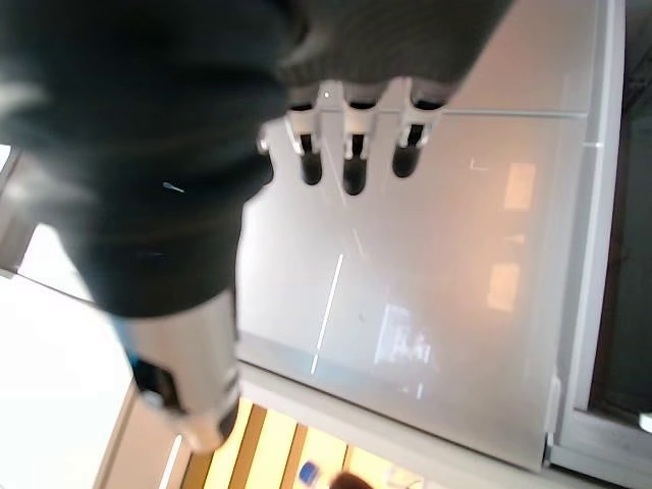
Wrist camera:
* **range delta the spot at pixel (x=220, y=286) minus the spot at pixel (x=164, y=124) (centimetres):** 2
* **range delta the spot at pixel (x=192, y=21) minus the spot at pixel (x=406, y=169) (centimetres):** -14
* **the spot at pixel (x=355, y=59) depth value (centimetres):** 7
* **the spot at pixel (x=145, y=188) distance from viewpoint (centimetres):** 5
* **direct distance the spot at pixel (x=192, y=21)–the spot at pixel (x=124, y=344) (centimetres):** 6
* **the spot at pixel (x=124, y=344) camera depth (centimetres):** 7
